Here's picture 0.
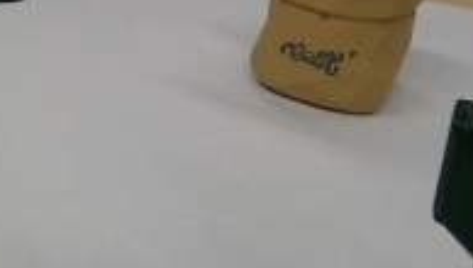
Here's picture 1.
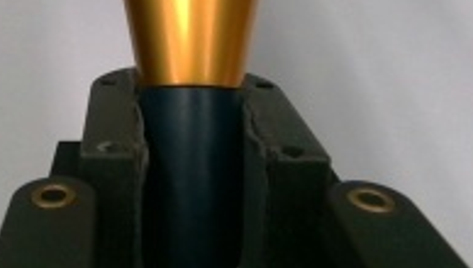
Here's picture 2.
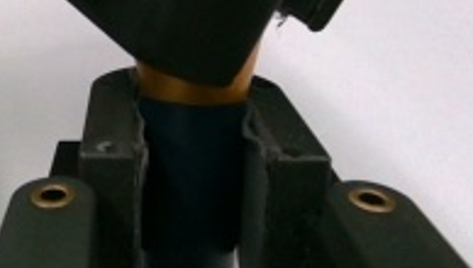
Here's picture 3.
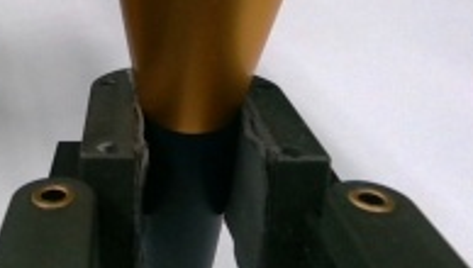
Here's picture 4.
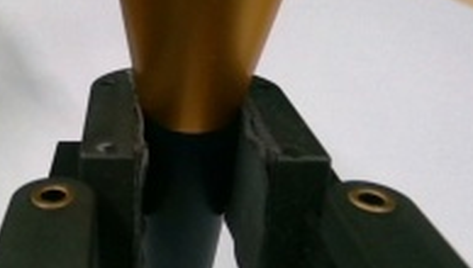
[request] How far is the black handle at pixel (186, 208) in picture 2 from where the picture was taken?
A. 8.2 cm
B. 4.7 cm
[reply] A. 8.2 cm
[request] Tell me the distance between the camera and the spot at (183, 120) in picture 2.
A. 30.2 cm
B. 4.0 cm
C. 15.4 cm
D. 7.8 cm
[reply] D. 7.8 cm
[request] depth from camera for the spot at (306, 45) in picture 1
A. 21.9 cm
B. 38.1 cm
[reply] A. 21.9 cm
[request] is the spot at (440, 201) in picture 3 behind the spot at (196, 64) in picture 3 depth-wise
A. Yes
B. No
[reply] A. Yes
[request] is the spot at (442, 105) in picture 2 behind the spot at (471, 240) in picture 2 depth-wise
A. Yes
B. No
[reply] A. Yes
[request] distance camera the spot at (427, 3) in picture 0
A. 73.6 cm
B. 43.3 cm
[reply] B. 43.3 cm
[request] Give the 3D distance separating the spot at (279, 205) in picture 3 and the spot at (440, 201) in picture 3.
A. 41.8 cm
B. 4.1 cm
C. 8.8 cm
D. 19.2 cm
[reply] D. 19.2 cm
